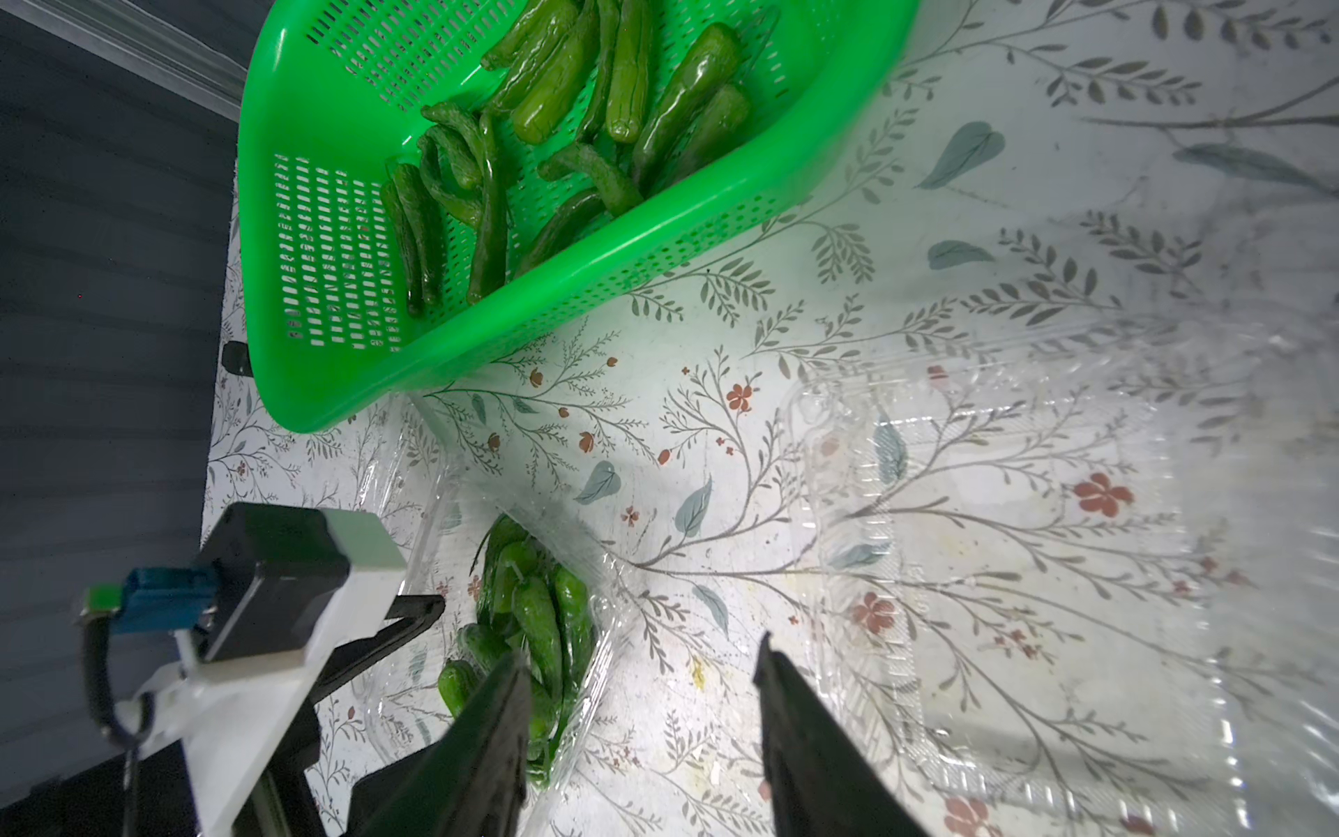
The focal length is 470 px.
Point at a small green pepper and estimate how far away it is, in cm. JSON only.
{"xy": [406, 242], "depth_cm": 34.2}
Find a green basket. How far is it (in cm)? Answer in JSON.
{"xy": [351, 62], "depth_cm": 33.3}
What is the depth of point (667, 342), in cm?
26.0
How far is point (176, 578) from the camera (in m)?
0.140
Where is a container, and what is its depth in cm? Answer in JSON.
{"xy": [1067, 515], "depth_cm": 17.4}
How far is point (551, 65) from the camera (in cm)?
28.4
